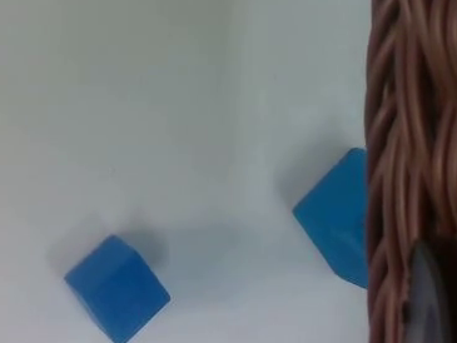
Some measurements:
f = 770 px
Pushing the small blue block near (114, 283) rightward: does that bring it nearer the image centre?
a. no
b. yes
b.
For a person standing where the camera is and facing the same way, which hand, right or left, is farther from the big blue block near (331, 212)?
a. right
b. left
b.
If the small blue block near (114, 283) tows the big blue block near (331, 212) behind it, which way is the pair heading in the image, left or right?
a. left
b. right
a.
